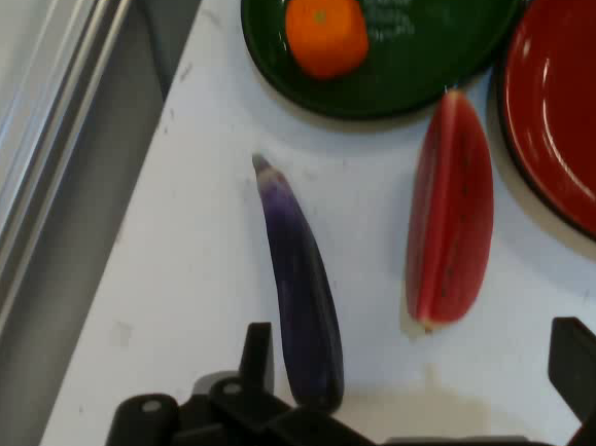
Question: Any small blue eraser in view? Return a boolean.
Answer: False

Question: Where in the image can you see the watermelon slice?
Answer: column 452, row 212

Question: Point to the eggplant.
Answer: column 300, row 283

Question: Are the camera and the point at column 59, row 200 more than 1000 mm apart? Return a boolean.
Answer: False

Question: What's the distance from my viewpoint to the point at column 105, row 438, in mm? Just the number.
Answer: 510

